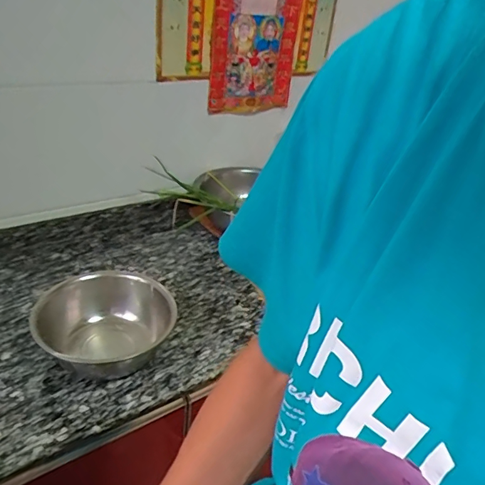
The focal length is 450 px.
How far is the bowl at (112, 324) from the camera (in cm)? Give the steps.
Opposite edges: (28, 322), (175, 322)
Actual size ≈ 27.3 cm
Size in pixels = 175 - 28 = 147 px
Depth = focal length × actual size / size in pixels = 450 × 27.3 / 147 = 83.6 cm
